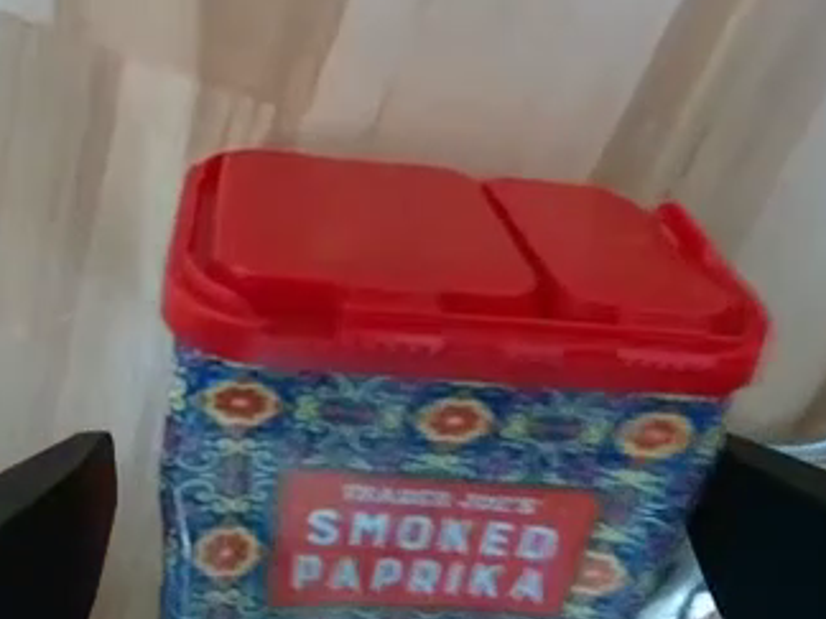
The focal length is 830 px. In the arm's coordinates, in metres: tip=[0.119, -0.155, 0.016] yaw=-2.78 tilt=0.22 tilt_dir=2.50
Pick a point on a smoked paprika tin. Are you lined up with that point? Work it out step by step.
Smoked paprika tin: at (452, 464)
Going straight down, the gripper lands at: (402, 463)
Offset right in the image ≈ 0.002 m
Offset up in the image ≈ 0.013 m
Image right, in the arm's axes = (cos(yaw), sin(yaw)) = (cos(-2.78), sin(-2.78)) = (-0.935, -0.354)
Image up, in the arm's axes = (-sin(yaw), cos(yaw)) = (0.354, -0.935)
Move = offset right × image right + offset up × image up = 0.002 × (-0.935, -0.354) + 0.013 × (0.354, -0.935) = (0.003, -0.013) m
New position = tip + move = (0.119, -0.155) + (0.003, -0.013) = (0.122, -0.168) m
Length of the move = √(0.003² + (-0.013)²) = 0.013 m
Lined up (within 0.02 m)? 0.013 < 0.02, so yes
